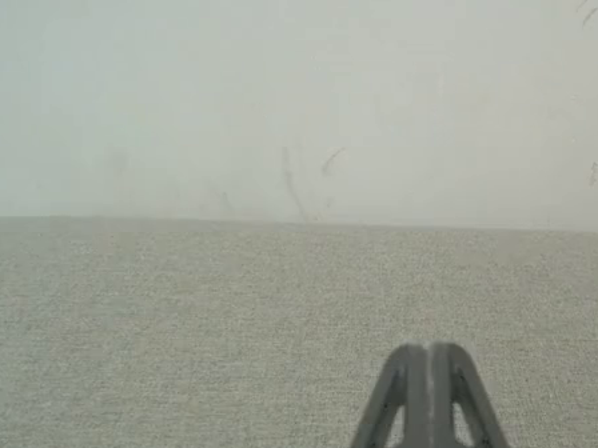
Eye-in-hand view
Prompt: For this image, determine the depth of the spot at pixel column 88, row 14. Round it.
Response: 55cm.

Prompt: I want to know how far the spot at pixel column 547, row 378 is from the camera. Round it.
Response: 26cm.

Prompt: depth of the spot at pixel column 167, row 248
Round it.
Response: 42cm.

